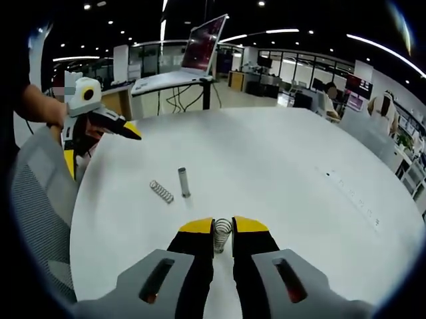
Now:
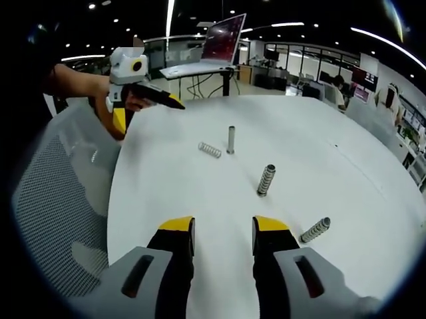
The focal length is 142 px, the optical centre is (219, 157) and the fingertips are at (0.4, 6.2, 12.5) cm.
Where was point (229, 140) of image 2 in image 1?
[182, 184]
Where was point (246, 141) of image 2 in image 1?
[214, 171]
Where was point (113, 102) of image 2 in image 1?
[65, 141]
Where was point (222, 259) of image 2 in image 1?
out of view
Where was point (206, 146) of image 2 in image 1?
[159, 186]
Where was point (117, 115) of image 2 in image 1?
[65, 158]
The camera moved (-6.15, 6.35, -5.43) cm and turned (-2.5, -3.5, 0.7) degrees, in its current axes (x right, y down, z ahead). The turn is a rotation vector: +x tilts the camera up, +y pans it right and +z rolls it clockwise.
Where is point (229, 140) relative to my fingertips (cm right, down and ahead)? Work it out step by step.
Match in image 1: (182, 184)
Lens distortion: small
Corrected for the turn = (182, 184) rotated by (2.5, 3.5, -0.7) degrees = (192, 178)
Disparity in y = 178 − 140 = 38 px
Pixels from centre = 178 − 157 = 21 px
Depth = (focal length × move down − pixels from centre × move ahead) ÷ disparity = (142 × 6.35 − 21 × (-5.43)) ÷ 38 = (901.7 − (-114.03)) ÷ 38 = 1015.73 ÷ 38 = 26.7 cm
Right of the camera ≈ 2.1 cm
Down from the camera ≈ -3.2 cm
From the fingertips = (right, down, depth) − fingertips = (2.1, -3.2, 26.7) − (0.4, 6.2, 12.5) = (1.7, -9.4, 14.2) cm
Between the fingers? no
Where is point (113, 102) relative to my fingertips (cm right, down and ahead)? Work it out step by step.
Match in image 1: (65, 141)
Lens distortion: too large to triangulate
Estimated depth ≈ 18.9 cm
Right of the camera ≈ -19.2 cm
Down from the camera ≈ -10.0 cm
From the fingertips = (right, down, depth) − fingertips = (-19.2, -10.0, 18.9) − (0.4, 6.2, 12.5) = (-19.6, -16.2, 6.4) cm
Between the fingers? no
